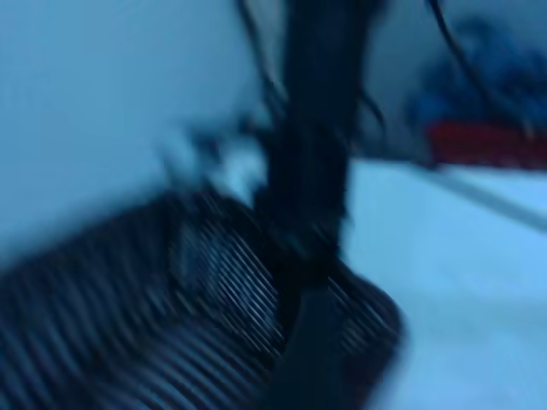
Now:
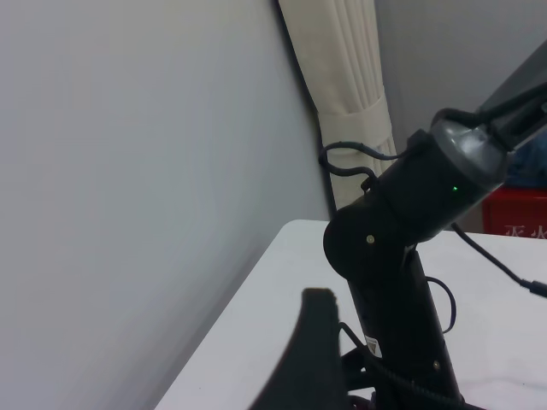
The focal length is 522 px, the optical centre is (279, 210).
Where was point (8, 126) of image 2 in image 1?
out of view
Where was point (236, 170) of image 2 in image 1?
[174, 102]
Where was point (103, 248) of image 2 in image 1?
[22, 187]
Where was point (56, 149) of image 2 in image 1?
out of view
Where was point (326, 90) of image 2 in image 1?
[272, 15]
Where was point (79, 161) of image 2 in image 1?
out of view
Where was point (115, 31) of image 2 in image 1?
out of view
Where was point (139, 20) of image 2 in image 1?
out of view
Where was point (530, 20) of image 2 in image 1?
out of view
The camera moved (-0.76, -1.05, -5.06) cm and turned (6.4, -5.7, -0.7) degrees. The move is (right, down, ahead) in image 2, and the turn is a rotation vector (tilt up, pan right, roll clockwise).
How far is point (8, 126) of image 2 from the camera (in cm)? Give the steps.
Match in image 1: out of view, so can't triangulate
Depth by eye ≈ 59.5 cm
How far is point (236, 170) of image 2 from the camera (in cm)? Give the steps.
Match in image 1: (174, 102)
Lens distortion: small
Without the rotation = (174, 102) rotated by (-6.4, 5.7, 0.7) degrees = (229, 162)
Parallax in y = 162 − 170 = -8 px, too small to triangulate
Depth by eye ≈ 106.4 cm
